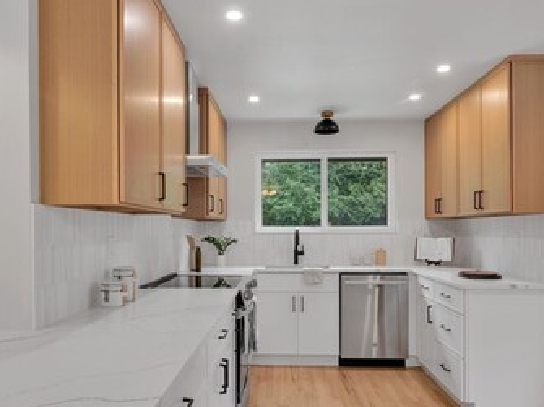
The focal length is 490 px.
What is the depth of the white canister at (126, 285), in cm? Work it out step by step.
Edges: (124, 265), (125, 302)
Real size ≈ 17.9 cm
Size in pixels = √((125 − 124)² + (302 − 265)²) = 37 px
Distance from the camera = focal length × real size ÷ size in pixels = 490 × 17.9 ÷ 37 = 237.1 cm
